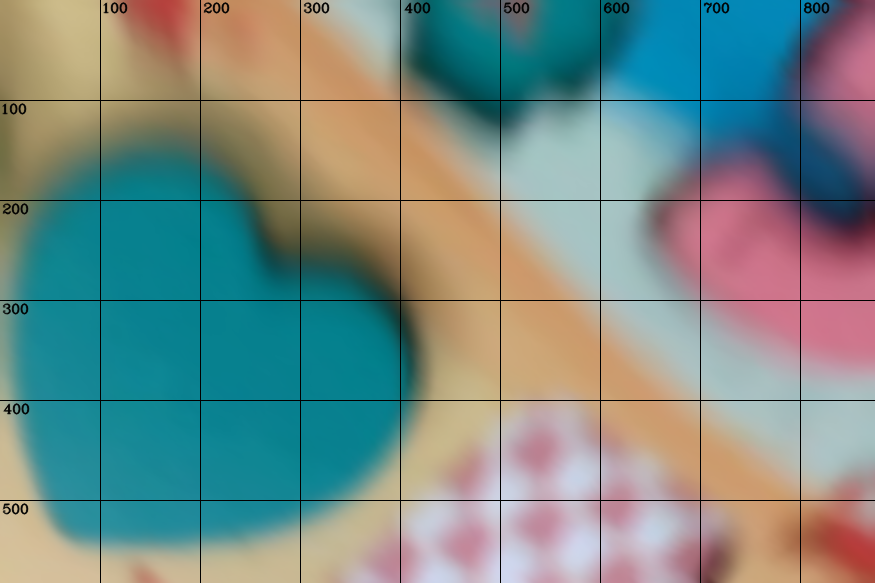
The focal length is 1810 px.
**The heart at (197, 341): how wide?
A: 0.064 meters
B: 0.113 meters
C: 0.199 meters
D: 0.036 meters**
D

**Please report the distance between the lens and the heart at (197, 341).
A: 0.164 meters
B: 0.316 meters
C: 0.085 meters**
A

